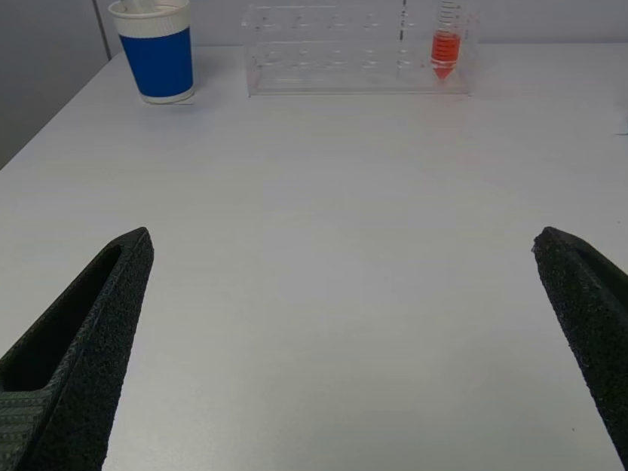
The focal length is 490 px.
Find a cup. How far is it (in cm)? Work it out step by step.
Position in the image: (155, 31)
Edges: (124, 50), (190, 47)
Size in the image = √((190 − 124)² + (50 − 47)²) = 66 px
Actual size ≈ 6.5 cm
Depth = focal length × actual size / size in the image = 490 × 6.5 / 66 = 48.3 cm
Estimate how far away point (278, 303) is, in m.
0.291
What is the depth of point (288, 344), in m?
0.268
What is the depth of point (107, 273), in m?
0.102
